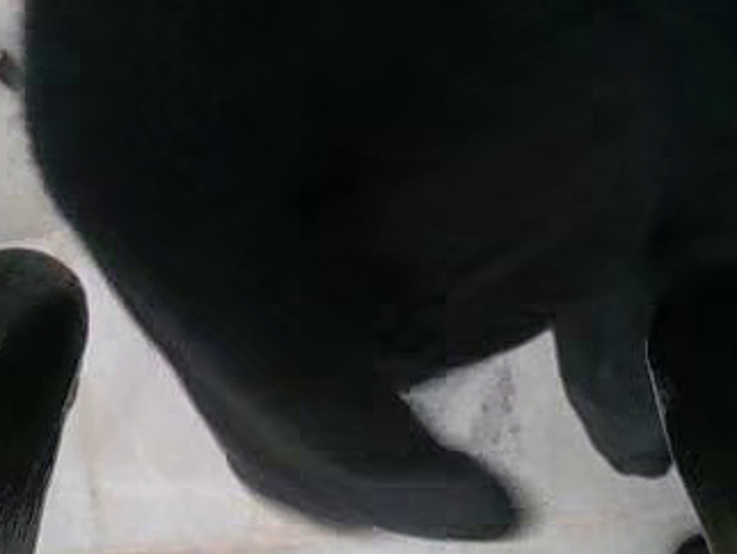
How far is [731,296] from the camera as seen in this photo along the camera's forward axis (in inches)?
3.29

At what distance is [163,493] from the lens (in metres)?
0.734

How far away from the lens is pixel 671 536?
25.20 inches

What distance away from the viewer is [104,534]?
73.9 cm

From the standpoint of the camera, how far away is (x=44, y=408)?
0.085 m

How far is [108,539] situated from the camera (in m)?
0.737

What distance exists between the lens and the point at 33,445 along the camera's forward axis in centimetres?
8.1
